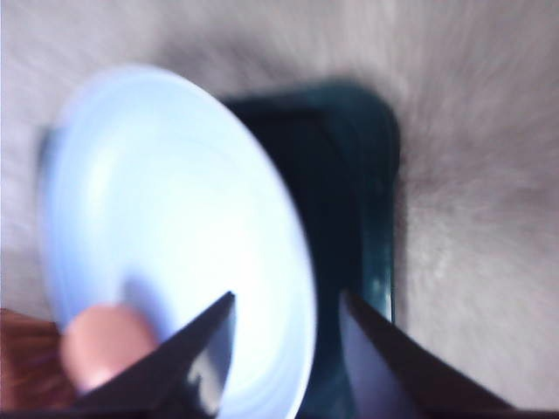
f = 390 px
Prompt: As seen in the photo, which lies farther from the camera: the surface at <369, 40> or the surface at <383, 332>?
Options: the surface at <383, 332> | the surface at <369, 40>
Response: the surface at <369, 40>

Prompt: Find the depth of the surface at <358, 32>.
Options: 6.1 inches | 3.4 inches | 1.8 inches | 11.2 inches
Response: 6.1 inches

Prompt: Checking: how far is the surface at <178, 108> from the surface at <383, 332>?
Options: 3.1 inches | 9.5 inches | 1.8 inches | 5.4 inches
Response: 5.4 inches

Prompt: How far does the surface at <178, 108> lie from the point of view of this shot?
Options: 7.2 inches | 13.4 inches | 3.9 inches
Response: 7.2 inches

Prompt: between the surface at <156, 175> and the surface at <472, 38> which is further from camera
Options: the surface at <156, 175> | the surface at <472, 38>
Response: the surface at <156, 175>

